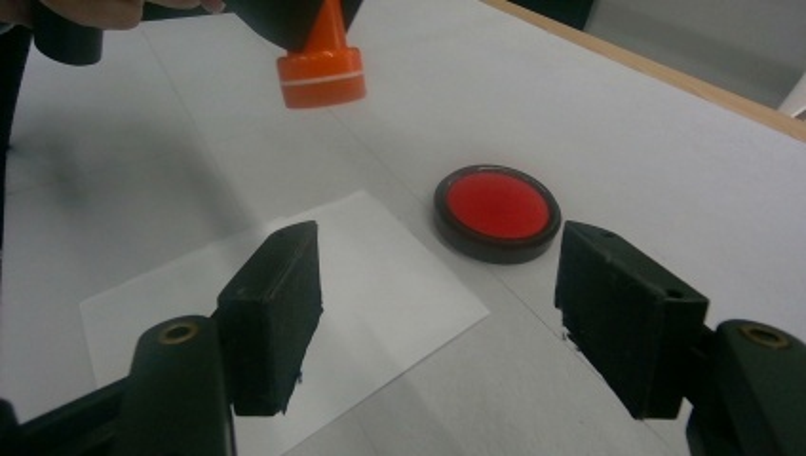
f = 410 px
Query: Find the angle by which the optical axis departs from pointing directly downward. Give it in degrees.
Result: 45°
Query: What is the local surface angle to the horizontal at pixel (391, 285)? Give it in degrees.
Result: 0°
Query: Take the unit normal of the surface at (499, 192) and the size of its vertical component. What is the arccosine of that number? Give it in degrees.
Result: 2°
